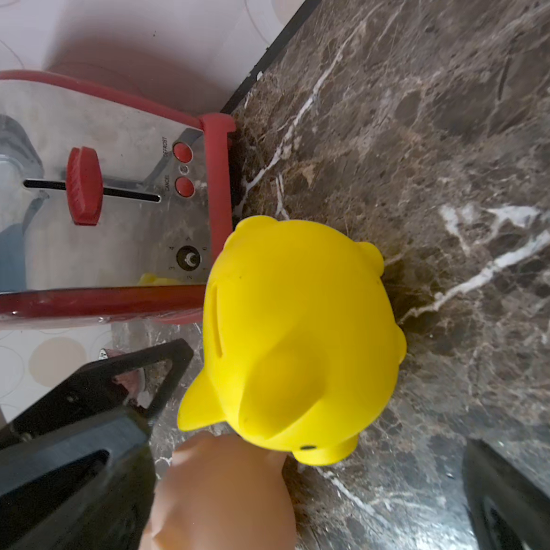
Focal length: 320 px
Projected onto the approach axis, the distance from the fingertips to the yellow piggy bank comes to 4 centimetres.
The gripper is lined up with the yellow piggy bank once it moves 0 centimetres left and 1 centimetre up.
